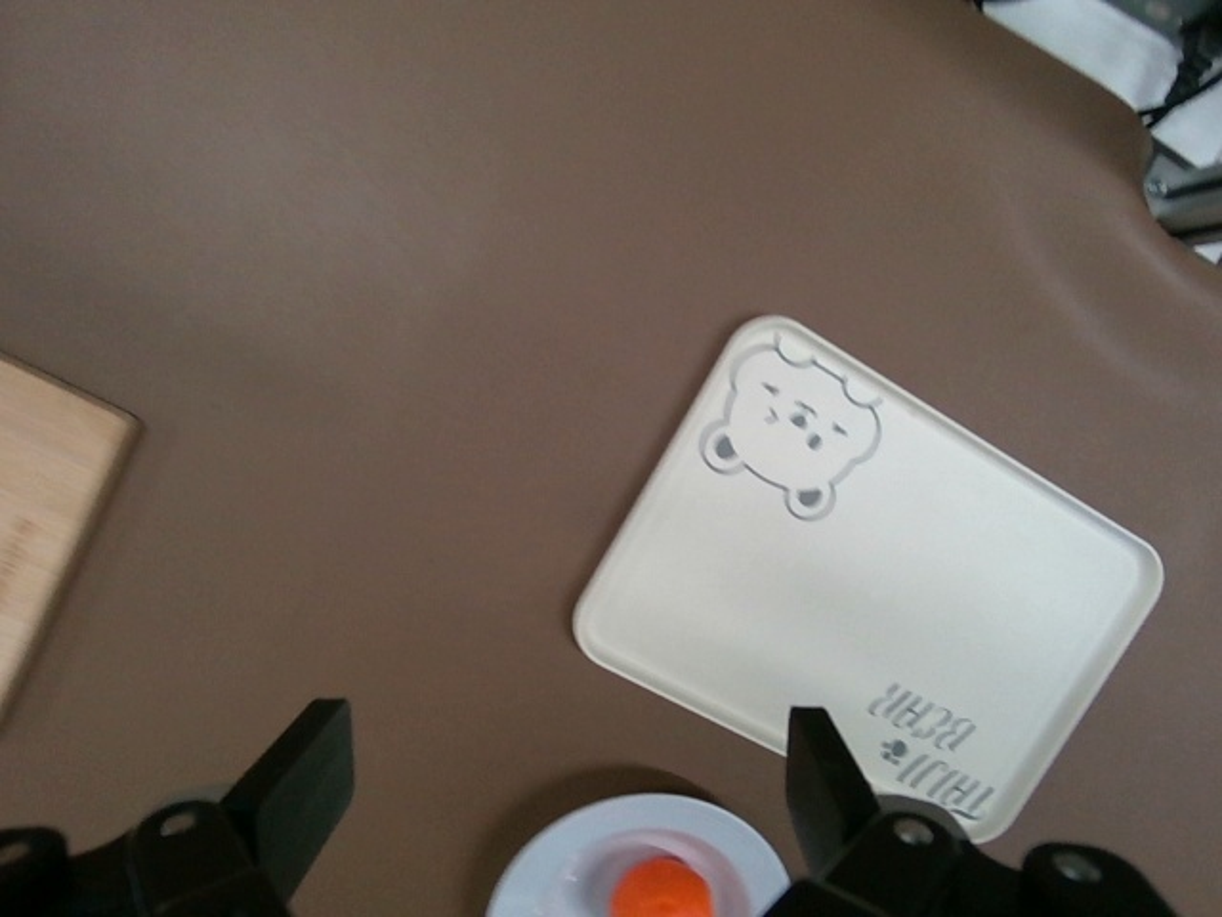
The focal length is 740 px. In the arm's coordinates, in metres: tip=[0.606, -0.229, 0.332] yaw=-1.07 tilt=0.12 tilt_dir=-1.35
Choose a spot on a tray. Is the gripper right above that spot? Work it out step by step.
Tray: pixel (829, 549)
Where the gripper would land: (544, 499)
Error right in the image ≈ 0.198 m
Error up in the image ≈ -0.041 m
Image right, in the arm's axes = (cos(yaw), sin(yaw)) = (cos(-1.07), sin(-1.07)) = (0.480, -0.877)
Image up, in the arm's axes = (-sin(yaw), cos(yaw)) = (0.877, 0.480)
Move = error right × image right + error up × image up = 0.198 × (0.480, -0.877) + (-0.041) × (0.877, 0.480) = (0.059, -0.193) m
Goal = tip + move = (0.606, -0.229) + (0.059, -0.193) = (0.665, -0.422) m
Length of the move = √(0.059² + (-0.193)²) = 0.202 m
Lined up (within 0.02 m)? 0.202 ≥ 0.02, so no
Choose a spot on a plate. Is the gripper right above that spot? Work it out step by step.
Plate: pixel (566, 874)
Where the gripper would land: (544, 499)
Error right in the image ≈ 0.006 m
Error up in the image ≈ -0.266 m
Image right, in the arm's axes = (cos(yaw), sin(yaw)) = (cos(-1.07), sin(-1.07)) = (0.480, -0.877)
Image up, in the arm's axes = (-sin(yaw), cos(yaw)) = (0.877, 0.480)
Move = error right × image right + error up × image up = 0.006 × (0.480, -0.877) + (-0.266) × (0.877, 0.480) = (-0.230, -0.133) m
Goal = tip + move = (0.606, -0.229) + (-0.230, -0.133) = (0.376, -0.362) m
Length of the move = √((-0.230)² + (-0.133)²) = 0.266 m
Lined up (within 0.02 m)? 0.266 ≥ 0.02, so no
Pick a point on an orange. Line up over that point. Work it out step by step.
Orange: pixel (663, 887)
Where the gripper would land: (544, 499)
Error right in the image ≈ 0.072 m
Error up in the image ≈ -0.266 m
Image right, in the arm's axes = (cos(yaw), sin(yaw)) = (cos(-1.07), sin(-1.07)) = (0.480, -0.877)
Image up, in the arm's axes = (-sin(yaw), cos(yaw)) = (0.877, 0.480)
Move = error right × image right + error up × image up = 0.072 × (0.480, -0.877) + (-0.266) × (0.877, 0.480) = (-0.199, -0.191) m
Goal = tip + move = (0.606, -0.229) + (-0.199, -0.191) = (0.407, -0.420) m
Length of the move = √((-0.199)² + (-0.191)²) = 0.276 m
Lined up already (within 0.02 m)? 0.276 ≥ 0.02, so no
